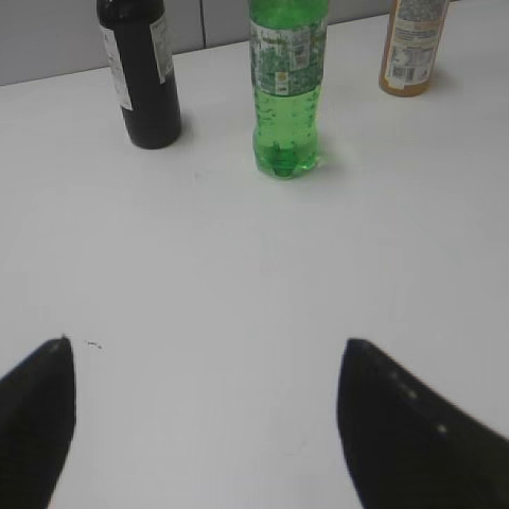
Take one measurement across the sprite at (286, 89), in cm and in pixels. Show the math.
Actual size ≈ 5.5 cm
Edges: (252, 89), (320, 89)
Size in the image = 320 − 252 = 68 px
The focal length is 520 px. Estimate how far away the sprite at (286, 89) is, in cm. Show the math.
Depth = focal length × actual size / size in the image = 520 × 5.5 / 68 = 42.1 cm
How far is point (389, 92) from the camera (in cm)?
56.2
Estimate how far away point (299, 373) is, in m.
0.363
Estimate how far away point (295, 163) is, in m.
0.481
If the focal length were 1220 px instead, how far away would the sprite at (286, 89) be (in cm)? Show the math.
Depth = focal length × actual size / size in the image = 1220 × 5.5 / 68 = 98.7 cm
